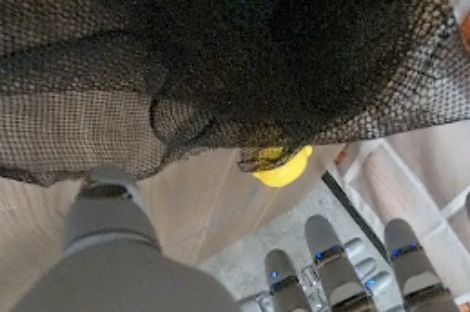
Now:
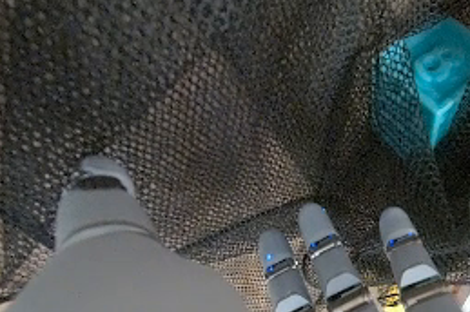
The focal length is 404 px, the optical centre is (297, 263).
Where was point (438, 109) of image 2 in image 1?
out of view
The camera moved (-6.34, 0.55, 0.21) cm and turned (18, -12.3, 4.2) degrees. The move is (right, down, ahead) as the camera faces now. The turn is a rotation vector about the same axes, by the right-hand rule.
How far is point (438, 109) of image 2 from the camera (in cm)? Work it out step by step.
In image 1: out of view, so can't triangulate
Depth by eye ≈ 21.2 cm
